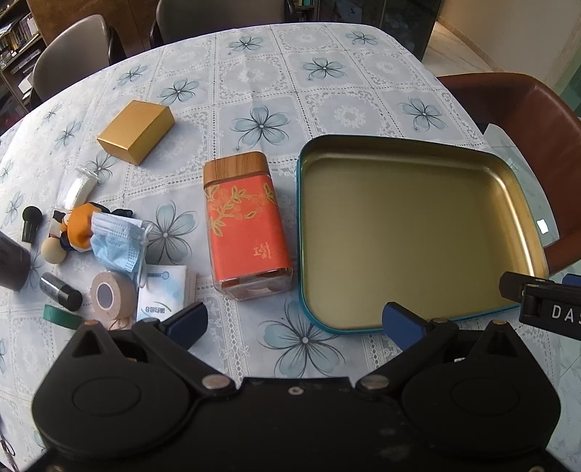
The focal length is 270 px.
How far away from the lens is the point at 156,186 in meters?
0.31

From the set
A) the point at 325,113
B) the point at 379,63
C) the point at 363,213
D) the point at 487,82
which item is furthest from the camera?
the point at 487,82

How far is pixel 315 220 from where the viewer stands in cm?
28.7

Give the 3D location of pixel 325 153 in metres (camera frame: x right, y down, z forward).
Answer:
(0.033, -0.101, 0.313)

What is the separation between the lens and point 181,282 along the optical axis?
0.760 feet

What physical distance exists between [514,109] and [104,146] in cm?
102.3

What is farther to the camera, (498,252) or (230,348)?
(498,252)

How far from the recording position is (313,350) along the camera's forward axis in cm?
23.8

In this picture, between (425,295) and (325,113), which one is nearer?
(425,295)

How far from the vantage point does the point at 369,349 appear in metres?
0.24

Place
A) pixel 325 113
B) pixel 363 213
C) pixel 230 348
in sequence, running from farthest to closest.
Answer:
pixel 325 113 > pixel 363 213 > pixel 230 348

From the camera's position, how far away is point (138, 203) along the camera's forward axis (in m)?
0.30

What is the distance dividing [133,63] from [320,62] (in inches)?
16.89

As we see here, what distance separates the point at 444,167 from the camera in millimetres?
321

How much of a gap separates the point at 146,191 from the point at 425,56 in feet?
8.23

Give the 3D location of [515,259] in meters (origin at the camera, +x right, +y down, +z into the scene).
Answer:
(0.285, 0.027, 0.270)

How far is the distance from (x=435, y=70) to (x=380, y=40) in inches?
70.95

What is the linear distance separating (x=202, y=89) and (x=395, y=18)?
188.0 cm

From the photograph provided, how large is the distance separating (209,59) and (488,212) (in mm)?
545

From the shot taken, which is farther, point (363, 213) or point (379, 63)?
point (379, 63)

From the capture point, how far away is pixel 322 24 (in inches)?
19.57

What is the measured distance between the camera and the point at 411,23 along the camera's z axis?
1408mm

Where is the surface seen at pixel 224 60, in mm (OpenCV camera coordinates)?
(-137, -339, 421)
